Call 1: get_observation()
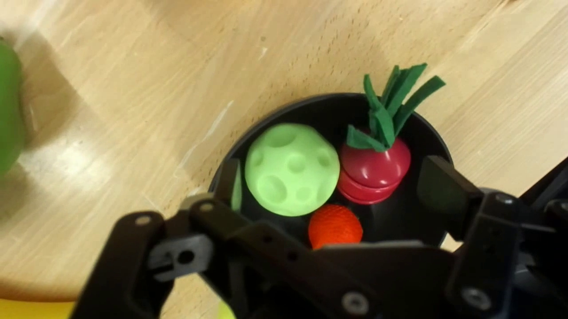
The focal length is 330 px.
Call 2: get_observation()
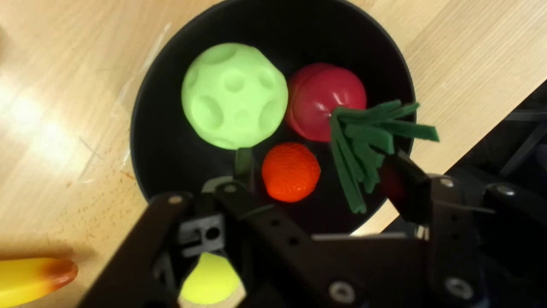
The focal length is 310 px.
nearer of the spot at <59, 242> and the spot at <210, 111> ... spot at <210, 111>
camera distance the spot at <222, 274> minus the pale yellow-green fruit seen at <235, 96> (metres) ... 0.069
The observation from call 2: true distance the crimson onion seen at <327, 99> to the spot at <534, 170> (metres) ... 1.492
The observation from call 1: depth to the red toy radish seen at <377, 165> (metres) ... 0.212
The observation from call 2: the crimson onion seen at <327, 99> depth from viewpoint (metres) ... 0.187
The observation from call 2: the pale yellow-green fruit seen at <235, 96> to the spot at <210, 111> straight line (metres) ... 0.018
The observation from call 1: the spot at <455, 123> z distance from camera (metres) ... 0.271
